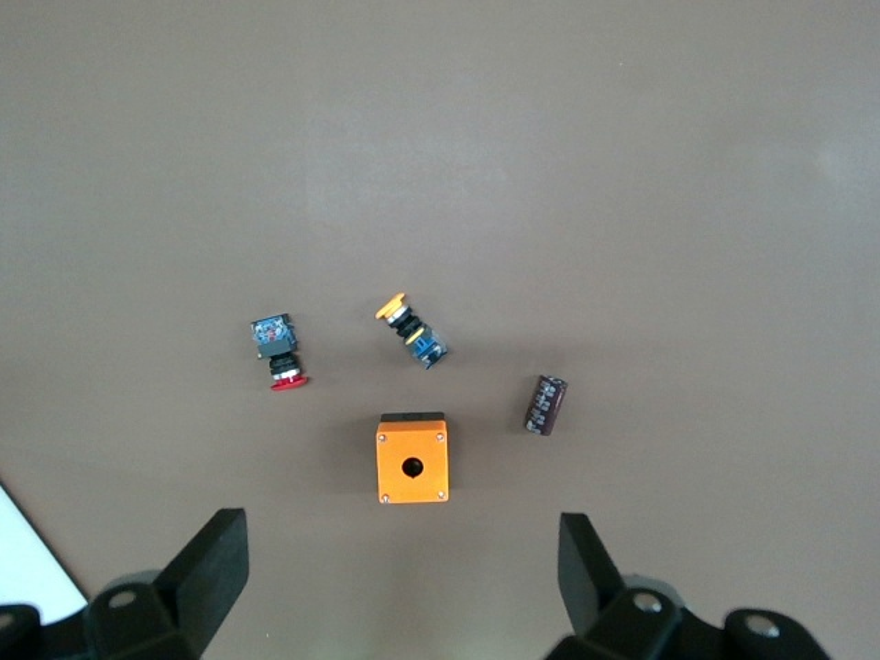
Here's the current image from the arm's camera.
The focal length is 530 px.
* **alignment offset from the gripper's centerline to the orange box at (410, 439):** left 19 mm, down 92 mm
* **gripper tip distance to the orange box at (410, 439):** 380 mm
